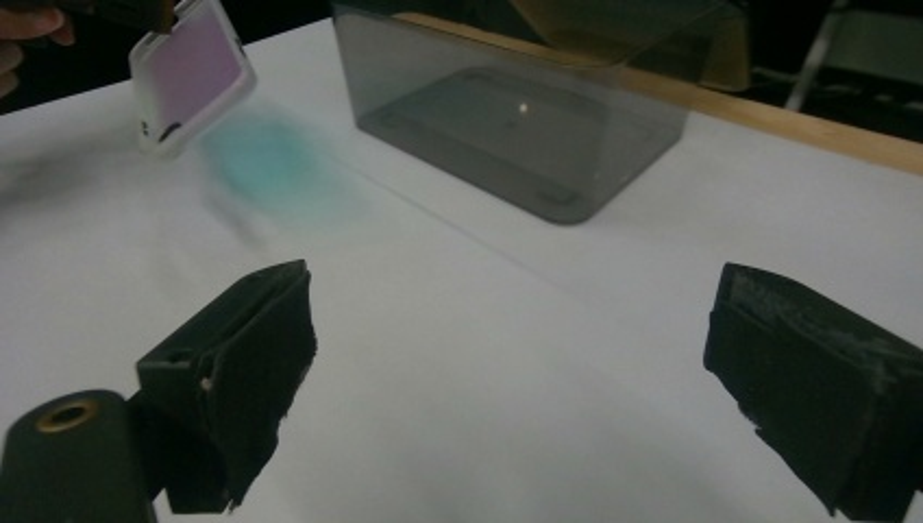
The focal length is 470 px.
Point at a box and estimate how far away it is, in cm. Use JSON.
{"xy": [530, 92], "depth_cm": 24.8}
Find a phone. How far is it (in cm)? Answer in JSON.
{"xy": [194, 77], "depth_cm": 27.3}
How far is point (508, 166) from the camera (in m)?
0.29
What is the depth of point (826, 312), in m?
0.07
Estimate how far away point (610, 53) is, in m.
0.38
